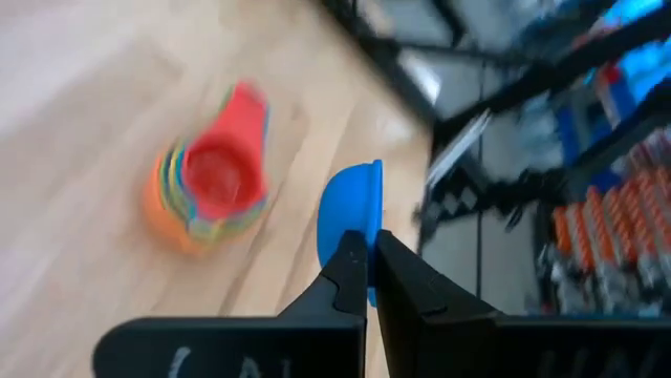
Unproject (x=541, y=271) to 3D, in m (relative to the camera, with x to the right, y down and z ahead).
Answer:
(1.881, 0.731, 3.114)

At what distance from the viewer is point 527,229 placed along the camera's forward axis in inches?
133.06

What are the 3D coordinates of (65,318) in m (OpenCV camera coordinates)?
(-0.170, 0.079, 0.210)

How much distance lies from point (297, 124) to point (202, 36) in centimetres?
13.6

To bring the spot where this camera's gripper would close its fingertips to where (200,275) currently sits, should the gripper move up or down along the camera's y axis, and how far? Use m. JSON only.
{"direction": "down", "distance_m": 0.049}

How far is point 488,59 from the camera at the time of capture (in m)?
0.530

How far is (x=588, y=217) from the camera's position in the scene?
3178mm

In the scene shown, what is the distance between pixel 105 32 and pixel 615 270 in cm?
367.6

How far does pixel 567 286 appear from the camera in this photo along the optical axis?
299.0 cm

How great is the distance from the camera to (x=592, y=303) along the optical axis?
282.6 cm

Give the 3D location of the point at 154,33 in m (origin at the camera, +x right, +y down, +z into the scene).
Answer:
(-0.172, -0.149, 0.316)

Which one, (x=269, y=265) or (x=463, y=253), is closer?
(x=269, y=265)

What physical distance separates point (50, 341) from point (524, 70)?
2.105ft

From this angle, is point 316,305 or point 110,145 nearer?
point 316,305

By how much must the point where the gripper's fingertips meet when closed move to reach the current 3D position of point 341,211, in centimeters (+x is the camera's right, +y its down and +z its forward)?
(-0.9, -1.3, 0.5)

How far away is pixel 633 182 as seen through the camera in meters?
3.017

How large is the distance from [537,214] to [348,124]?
375.7 centimetres

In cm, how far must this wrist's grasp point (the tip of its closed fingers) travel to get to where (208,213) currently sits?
14.9

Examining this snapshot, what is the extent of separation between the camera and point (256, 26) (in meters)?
0.416

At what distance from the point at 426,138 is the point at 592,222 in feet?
10.995

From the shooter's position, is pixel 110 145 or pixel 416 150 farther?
pixel 416 150

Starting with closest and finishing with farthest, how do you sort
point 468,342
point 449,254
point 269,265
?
1. point 468,342
2. point 269,265
3. point 449,254

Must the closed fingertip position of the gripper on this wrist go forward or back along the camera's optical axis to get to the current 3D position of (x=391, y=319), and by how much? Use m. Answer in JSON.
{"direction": "back", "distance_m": 0.030}

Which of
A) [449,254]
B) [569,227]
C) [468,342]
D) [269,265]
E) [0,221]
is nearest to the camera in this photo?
[468,342]

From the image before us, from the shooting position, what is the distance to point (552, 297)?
2.912 m

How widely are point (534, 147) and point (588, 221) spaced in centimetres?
110.0

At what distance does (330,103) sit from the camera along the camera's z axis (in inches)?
18.51
